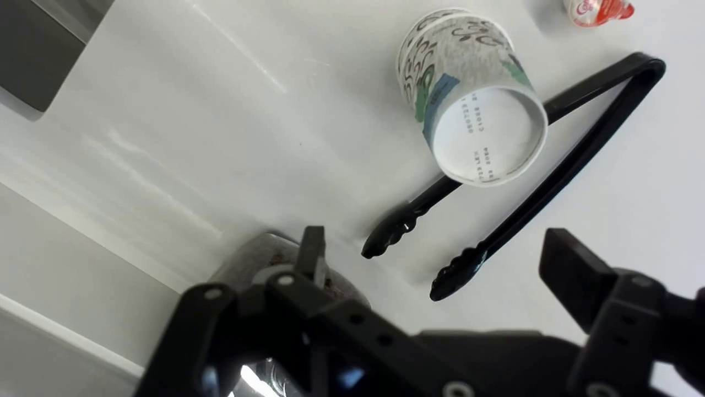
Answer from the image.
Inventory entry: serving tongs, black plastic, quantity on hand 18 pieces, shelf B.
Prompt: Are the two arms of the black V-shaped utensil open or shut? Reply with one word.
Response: Open

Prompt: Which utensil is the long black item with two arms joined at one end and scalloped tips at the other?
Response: It is a pair of tongs.

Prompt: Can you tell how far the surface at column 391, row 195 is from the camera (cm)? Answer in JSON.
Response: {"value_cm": 41.3}

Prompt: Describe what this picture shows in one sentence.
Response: A black gripper reaches over a white surface holding a printed paper cup, black tongs, a partly hidden clear container and a small red and white item.

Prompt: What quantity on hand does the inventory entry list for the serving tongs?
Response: 18 pieces

